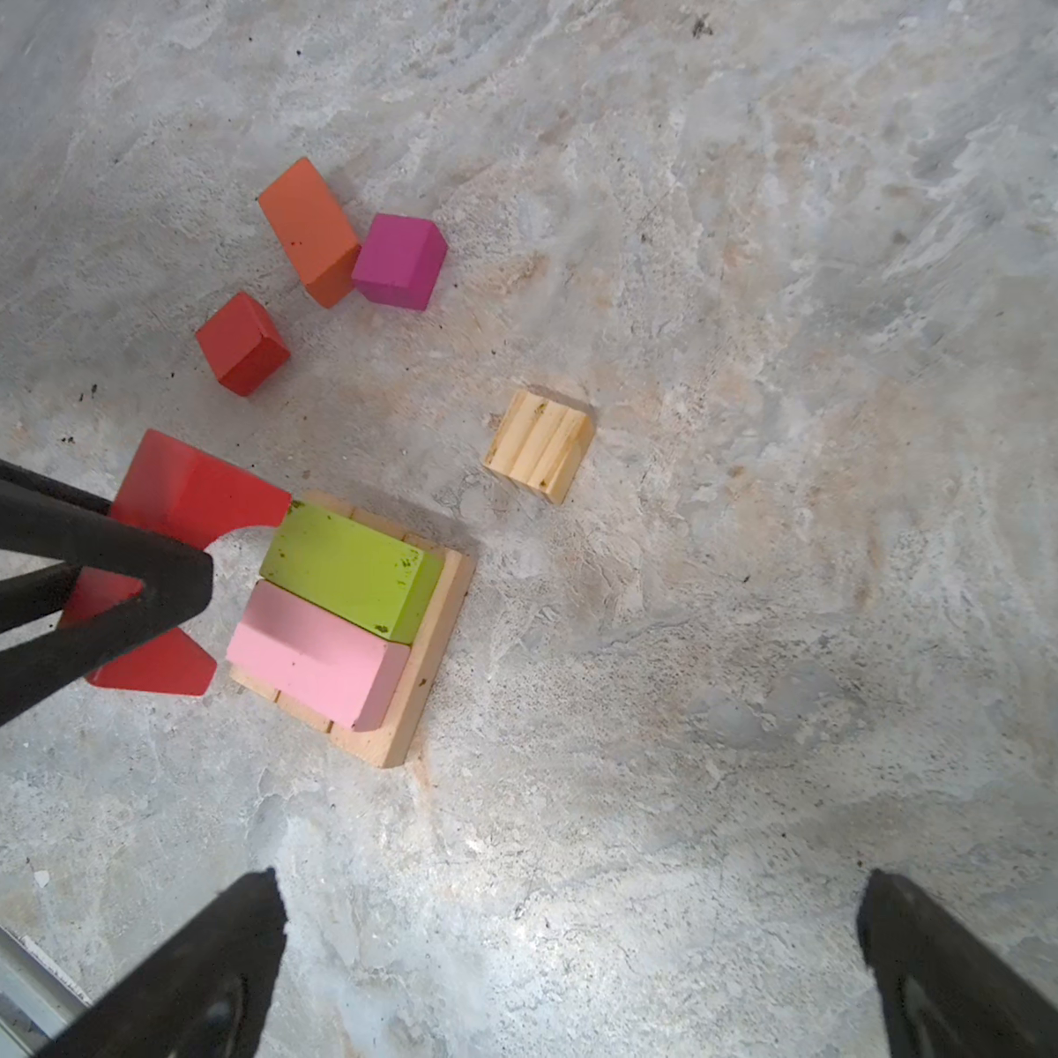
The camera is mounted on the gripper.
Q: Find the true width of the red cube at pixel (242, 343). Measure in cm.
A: Something like 3.3 cm.
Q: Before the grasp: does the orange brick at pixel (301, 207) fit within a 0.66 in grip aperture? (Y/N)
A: N
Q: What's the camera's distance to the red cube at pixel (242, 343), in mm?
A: Estimated at 258 mm.
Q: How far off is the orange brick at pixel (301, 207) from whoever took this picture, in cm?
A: Roughly 26.4 cm.
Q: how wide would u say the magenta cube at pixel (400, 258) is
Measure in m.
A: Roughly 0.034 m.
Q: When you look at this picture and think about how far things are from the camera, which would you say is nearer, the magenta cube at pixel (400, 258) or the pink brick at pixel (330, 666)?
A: The pink brick sits closer.
